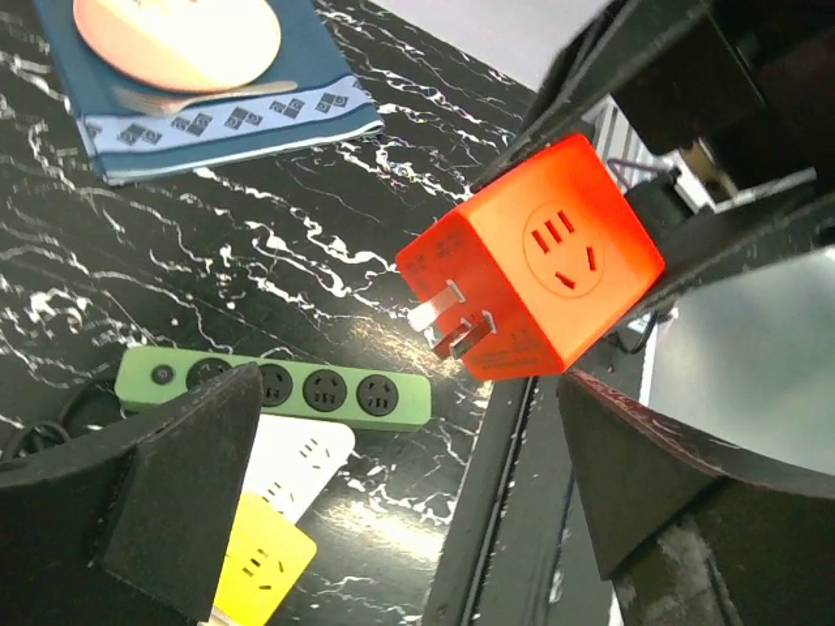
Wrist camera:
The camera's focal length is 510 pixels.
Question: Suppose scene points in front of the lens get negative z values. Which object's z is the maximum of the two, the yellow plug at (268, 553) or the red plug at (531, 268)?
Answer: the red plug

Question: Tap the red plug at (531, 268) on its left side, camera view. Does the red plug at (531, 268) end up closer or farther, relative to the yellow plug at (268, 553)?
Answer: farther

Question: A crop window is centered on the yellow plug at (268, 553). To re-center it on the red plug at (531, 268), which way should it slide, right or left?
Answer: right

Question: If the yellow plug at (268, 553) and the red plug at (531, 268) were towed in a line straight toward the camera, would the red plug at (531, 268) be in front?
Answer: yes

